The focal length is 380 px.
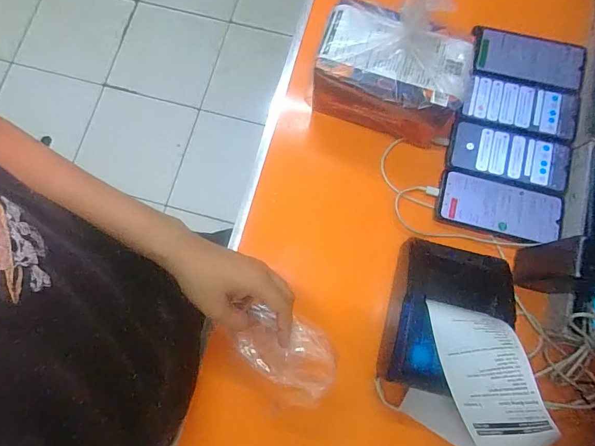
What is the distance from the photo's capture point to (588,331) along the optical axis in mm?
425

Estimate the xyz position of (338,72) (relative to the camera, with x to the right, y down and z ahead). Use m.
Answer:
(0.048, -0.179, 0.456)

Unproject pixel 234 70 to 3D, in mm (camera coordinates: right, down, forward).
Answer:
(-258, -621, 1572)

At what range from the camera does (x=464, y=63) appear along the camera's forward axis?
0.440 meters

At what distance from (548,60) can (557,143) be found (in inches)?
4.75

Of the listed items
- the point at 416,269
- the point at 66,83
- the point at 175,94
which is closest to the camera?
the point at 416,269

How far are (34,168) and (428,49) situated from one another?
0.423m

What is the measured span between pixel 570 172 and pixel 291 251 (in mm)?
388

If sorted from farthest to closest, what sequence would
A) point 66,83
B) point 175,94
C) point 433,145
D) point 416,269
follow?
point 175,94 → point 66,83 → point 433,145 → point 416,269

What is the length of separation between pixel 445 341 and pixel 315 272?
20.9cm

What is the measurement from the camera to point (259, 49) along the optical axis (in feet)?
4.924

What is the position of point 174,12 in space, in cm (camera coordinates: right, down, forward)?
(-47.7, -82.1, 150.2)

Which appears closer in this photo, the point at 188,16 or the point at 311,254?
the point at 311,254

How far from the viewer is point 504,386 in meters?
0.350

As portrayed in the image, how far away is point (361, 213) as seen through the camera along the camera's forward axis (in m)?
0.546

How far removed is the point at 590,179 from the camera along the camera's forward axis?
48.2 centimetres

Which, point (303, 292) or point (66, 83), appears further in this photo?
point (66, 83)

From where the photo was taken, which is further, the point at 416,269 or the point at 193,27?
the point at 193,27

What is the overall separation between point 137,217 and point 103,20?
5.340ft

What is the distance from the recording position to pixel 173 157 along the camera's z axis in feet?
4.858

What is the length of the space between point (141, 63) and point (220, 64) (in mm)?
363

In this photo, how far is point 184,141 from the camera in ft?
4.769

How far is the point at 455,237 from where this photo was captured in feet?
1.694
